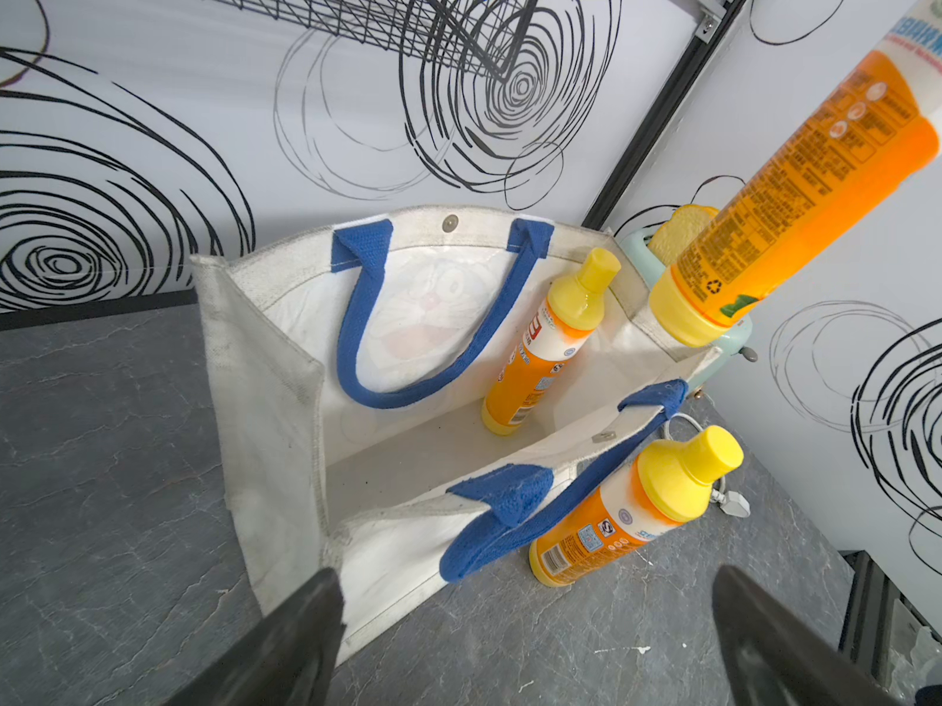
From the bag seen at [362, 325], the jaws are off to the right as seen in the photo.
Horizontally, the yellow squat bottle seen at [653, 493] falls on this side of the gripper in the photo: right
the on-screen vertical direction for getting the yellow squat bottle to the bag seen at [362, 325] is up
